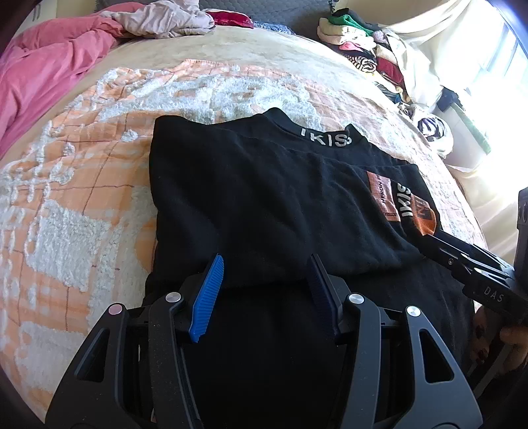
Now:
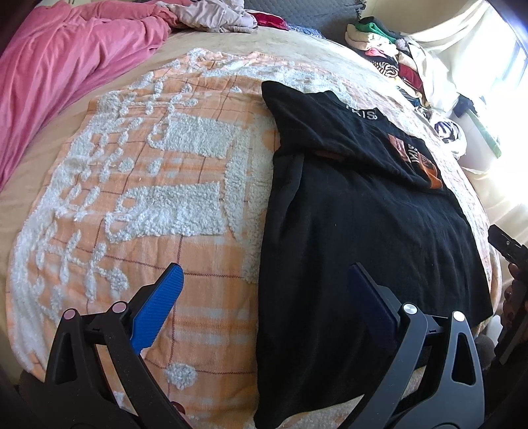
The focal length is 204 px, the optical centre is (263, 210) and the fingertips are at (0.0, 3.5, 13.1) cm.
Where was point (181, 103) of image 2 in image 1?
[56, 180]
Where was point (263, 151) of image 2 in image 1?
[134, 273]
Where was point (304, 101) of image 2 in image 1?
[211, 150]
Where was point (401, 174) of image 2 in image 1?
[382, 264]
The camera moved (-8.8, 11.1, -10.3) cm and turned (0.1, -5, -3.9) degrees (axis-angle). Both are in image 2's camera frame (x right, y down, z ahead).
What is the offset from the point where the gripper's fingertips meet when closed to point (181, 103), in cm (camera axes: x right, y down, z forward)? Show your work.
In image 1: (56, 180)
Lens distortion: too large to triangulate
Estimated depth ≈ 25.4 cm
Right of the camera ≈ -12.2 cm
Down from the camera ≈ -15.8 cm
Offset = (right, down, depth) - fingertips = (-12.2, -15.8, 25.4) - (0.0, 3.5, 13.1) = (-12.2, -19.3, 12.3) cm
Between the fingers? no
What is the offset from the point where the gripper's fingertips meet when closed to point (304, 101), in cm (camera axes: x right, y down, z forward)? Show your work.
In image 1: (211, 150)
Lens distortion: too large to triangulate
Estimated depth ≈ 26.8 cm
Right of the camera ≈ 6.1 cm
Down from the camera ≈ -16.3 cm
Offset = (right, down, depth) - fingertips = (6.1, -16.3, 26.8) - (0.0, 3.5, 13.1) = (6.1, -19.8, 13.7) cm
Between the fingers? no
